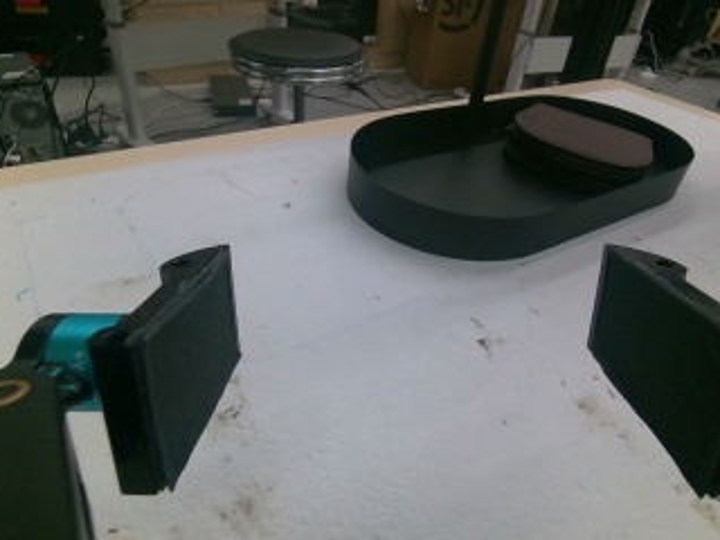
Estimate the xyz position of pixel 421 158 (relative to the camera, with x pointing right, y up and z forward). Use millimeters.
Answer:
(49, 88, 387)

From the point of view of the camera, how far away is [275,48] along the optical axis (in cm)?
106.1

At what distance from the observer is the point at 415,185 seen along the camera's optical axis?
1.149ft

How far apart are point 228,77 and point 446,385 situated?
2.380 meters

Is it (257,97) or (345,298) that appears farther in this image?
(257,97)

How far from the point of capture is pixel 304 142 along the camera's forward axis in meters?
0.399

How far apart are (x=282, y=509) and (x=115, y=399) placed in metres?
0.112

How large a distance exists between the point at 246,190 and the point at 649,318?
0.917 feet

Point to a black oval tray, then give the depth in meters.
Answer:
(457, 219), 0.268 meters

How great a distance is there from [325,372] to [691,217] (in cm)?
30.4

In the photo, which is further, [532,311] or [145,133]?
[145,133]

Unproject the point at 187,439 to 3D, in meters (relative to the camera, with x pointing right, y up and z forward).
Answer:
(-0.028, -0.028, 0.081)

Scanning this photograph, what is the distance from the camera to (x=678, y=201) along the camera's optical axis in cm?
36.7

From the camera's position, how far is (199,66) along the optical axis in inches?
89.49

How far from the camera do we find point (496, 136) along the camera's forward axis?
0.433 m

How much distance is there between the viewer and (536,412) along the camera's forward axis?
200 mm

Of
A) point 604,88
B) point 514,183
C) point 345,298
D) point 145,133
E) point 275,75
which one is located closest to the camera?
point 345,298

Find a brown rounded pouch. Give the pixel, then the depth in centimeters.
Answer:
(579, 136), 37.7 centimeters

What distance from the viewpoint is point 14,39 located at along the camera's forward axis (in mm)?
2107
